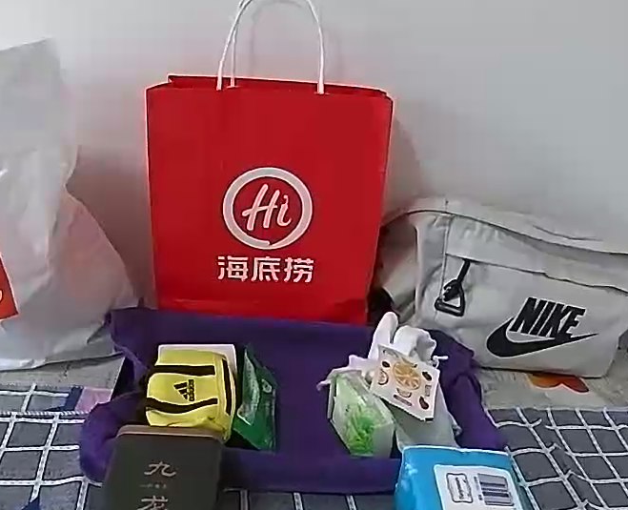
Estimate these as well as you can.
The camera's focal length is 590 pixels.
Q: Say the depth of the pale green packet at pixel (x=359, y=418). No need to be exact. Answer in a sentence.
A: The distance between the camera and the pale green packet at pixel (x=359, y=418) comes out to 47 centimetres.
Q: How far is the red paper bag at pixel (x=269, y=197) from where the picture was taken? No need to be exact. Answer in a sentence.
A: In camera coordinates, the red paper bag at pixel (x=269, y=197) has a depth of 57 centimetres.
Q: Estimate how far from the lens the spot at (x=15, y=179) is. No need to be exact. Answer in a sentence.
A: The image puts the spot at (x=15, y=179) at a depth of 45 centimetres.
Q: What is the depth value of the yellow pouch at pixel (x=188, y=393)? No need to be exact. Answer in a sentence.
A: Along the camera's viewing axis, the yellow pouch at pixel (x=188, y=393) is 47 centimetres out.
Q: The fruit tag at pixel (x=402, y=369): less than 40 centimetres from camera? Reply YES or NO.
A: NO
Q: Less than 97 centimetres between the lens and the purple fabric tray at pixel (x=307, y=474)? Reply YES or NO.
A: YES
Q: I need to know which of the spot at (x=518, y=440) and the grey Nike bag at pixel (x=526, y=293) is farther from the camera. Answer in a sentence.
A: Out of the spot at (x=518, y=440) and the grey Nike bag at pixel (x=526, y=293), the one further from the camera is the grey Nike bag at pixel (x=526, y=293).
